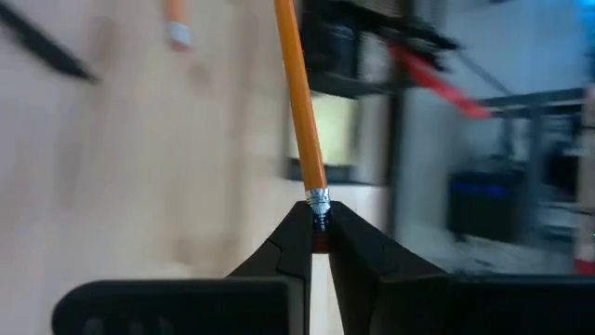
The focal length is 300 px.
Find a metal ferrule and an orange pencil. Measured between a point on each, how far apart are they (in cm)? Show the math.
Metal ferrule: at (317, 195), depth ≈ 10.0 cm
Orange pencil: at (300, 96), depth ≈ 10.8 cm
Offset across the image ≈ 3.5 cm
Depth offset = 10.8 - 10.0 = 0.8 cm
Distance = √(offset across the image² + depth offset²) = √(3.5² + 0.8²) = 3.6 cm
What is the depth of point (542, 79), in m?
3.34
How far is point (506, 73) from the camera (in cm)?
299.9
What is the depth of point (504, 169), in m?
2.50
